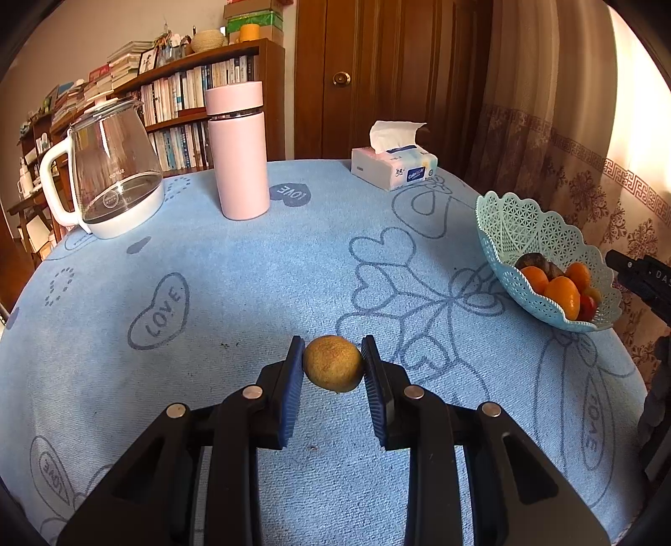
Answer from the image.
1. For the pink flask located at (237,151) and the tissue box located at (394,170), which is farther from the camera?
tissue box
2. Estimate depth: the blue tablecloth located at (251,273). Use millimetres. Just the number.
223
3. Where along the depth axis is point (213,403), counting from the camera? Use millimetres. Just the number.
136
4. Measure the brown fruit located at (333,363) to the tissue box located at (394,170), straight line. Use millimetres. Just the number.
322
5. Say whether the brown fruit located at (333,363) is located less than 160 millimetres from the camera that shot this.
yes
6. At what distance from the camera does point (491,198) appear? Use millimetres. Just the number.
264
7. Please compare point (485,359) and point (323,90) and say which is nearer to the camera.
point (485,359)
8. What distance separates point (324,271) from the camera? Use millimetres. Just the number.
229
